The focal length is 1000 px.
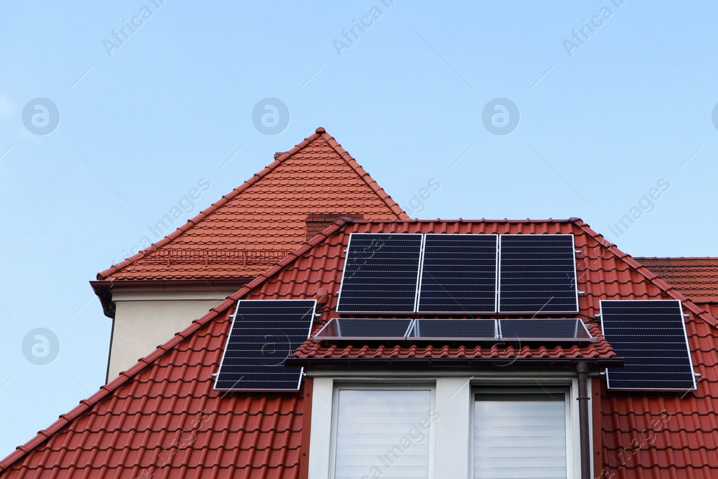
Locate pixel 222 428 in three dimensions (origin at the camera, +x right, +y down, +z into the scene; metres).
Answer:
(-1.73, 2.40, 12.70)

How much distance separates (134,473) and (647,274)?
7915 millimetres

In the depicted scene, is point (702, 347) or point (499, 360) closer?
point (499, 360)

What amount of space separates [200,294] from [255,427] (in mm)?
4906

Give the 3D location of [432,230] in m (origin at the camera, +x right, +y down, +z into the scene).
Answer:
(1.21, -0.15, 16.47)

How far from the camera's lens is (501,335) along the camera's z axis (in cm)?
1169

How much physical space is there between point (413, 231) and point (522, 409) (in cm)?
535

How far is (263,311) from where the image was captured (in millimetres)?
14238

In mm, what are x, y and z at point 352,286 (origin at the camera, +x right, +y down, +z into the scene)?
(-90, 665, 14232)

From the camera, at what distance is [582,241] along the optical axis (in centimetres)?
1577

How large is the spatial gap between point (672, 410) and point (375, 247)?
512cm

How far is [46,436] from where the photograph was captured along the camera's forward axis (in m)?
12.9

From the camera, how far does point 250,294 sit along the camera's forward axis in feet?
49.4

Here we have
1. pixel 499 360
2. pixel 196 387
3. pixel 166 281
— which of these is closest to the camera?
pixel 499 360

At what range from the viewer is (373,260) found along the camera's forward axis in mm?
14932

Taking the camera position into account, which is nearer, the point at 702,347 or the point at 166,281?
the point at 702,347

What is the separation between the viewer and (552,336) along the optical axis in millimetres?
11592

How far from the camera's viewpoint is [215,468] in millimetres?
12026

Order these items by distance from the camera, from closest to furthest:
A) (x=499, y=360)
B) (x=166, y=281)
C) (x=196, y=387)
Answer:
(x=499, y=360), (x=196, y=387), (x=166, y=281)

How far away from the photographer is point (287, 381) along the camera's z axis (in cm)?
1308

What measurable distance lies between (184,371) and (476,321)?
4.14 meters

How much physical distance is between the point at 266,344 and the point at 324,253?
2767mm

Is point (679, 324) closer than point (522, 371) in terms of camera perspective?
No
